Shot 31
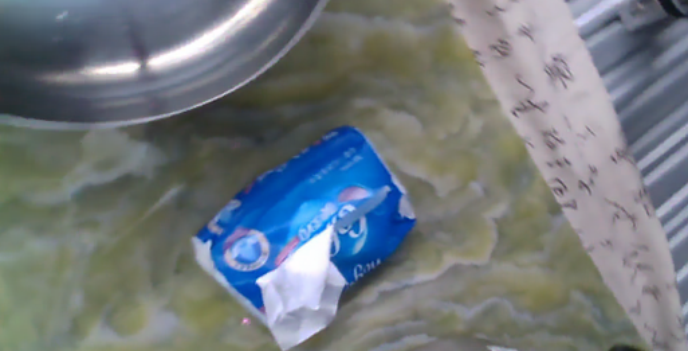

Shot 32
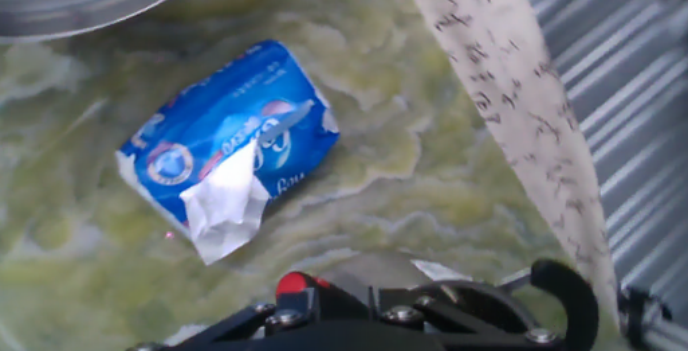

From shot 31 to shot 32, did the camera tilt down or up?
Down.
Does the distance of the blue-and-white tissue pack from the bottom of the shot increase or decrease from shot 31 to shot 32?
Increase.
